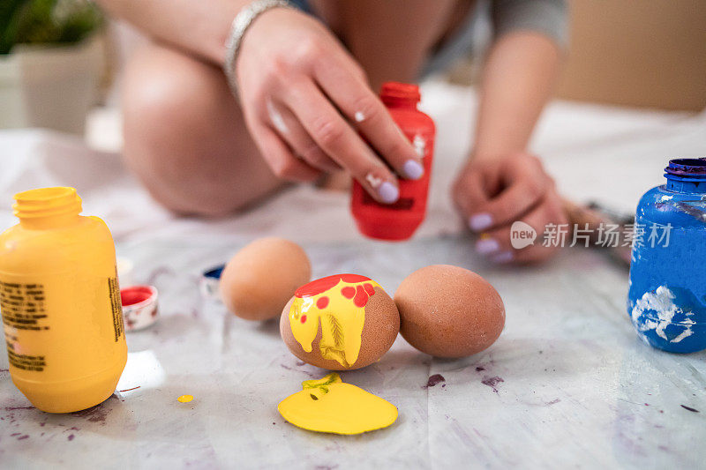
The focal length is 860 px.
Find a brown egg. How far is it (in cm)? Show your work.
Location: (340, 322)
Edges: (280, 327), (399, 317)
Apparent size = sqrt((399 - 280)^2 + (327 - 317)^2) = 119 px
True size ≈ 5.3 cm
Depth = focal length * true size / apparent size = 860 * 5.3 / 119 = 38.3 cm
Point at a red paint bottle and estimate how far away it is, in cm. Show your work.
Location: (410, 190)
Edges: (387, 239), (416, 85)
Apparent size = sqrt((416 - 387)^2 + (239 - 85)^2) = 157 px
True size ≈ 8.5 cm
Depth = focal length * true size / apparent size = 860 * 8.5 / 157 = 46.6 cm
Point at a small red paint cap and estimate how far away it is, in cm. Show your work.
Location: (138, 307)
Edges: (136, 329), (141, 286)
Apparent size = sqrt((141 - 136)^2 + (329 - 286)^2) = 43 px
True size ≈ 2.2 cm
Depth = focal length * true size / apparent size = 860 * 2.2 / 43 = 44.0 cm
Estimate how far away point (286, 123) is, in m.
0.458
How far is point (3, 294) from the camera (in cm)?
34.4
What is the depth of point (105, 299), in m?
0.351
